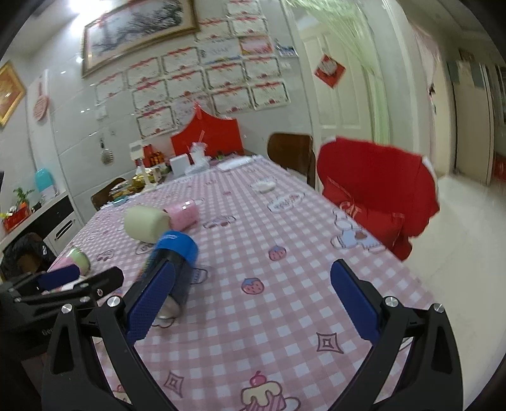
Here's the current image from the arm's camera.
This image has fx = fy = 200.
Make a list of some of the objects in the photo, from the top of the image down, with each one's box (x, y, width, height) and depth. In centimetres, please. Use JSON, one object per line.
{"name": "certificate", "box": [198, 38, 43, 26], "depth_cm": 100.3}
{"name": "certificate", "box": [162, 47, 37, 26], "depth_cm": 97.2}
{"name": "certificate", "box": [126, 57, 35, 29], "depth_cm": 94.3}
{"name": "certificate", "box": [244, 57, 37, 23], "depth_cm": 111.6}
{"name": "certificate", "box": [206, 62, 39, 27], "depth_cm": 109.2}
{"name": "certificate", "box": [167, 70, 38, 28], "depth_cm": 105.9}
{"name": "certificate", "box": [95, 72, 29, 31], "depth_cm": 90.4}
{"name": "certificate", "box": [132, 79, 37, 31], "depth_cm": 102.3}
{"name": "certificate", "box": [251, 81, 39, 29], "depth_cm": 120.6}
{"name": "certificate", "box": [212, 86, 41, 29], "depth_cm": 117.5}
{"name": "certificate", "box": [137, 106, 39, 32], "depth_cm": 111.6}
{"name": "brown wooden chair", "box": [267, 133, 49, 56], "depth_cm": 79.7}
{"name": "red chair", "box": [317, 137, 122, 124], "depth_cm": 40.8}
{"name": "brown wooden chair", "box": [91, 177, 35, 34], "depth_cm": 80.2}

